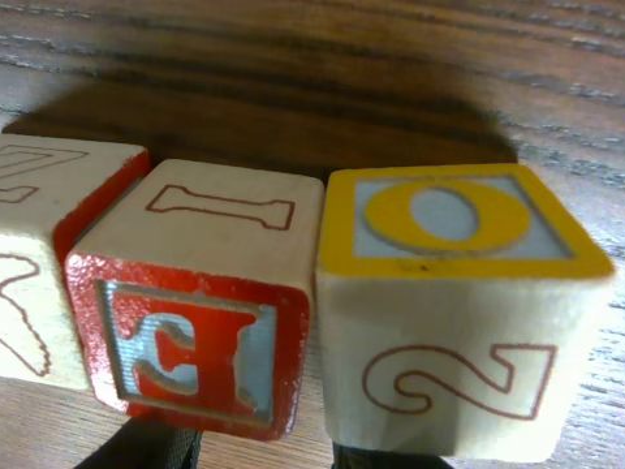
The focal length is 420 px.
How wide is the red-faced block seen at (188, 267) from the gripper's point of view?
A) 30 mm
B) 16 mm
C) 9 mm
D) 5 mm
A
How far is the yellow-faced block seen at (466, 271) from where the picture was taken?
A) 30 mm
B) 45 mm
B
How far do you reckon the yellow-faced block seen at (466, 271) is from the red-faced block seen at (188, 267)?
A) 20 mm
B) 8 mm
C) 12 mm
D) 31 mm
D
